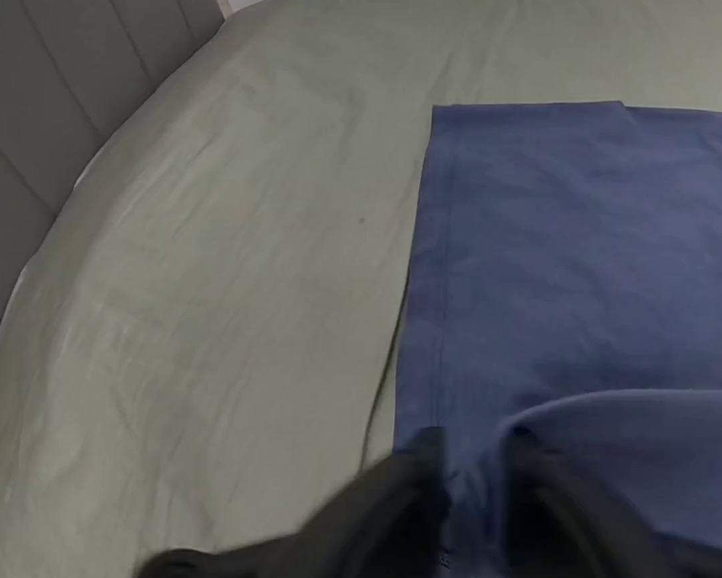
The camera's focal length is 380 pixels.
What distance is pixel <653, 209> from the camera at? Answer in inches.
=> Approximately 6.3 inches.
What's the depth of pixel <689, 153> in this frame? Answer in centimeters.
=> Approximately 16.8 centimeters.
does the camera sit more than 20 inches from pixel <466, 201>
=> No.
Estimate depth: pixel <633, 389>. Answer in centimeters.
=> Approximately 12.0 centimeters.
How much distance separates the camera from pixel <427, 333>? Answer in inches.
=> Approximately 6.8 inches.
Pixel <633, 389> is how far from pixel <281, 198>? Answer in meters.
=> Approximately 0.240 meters.
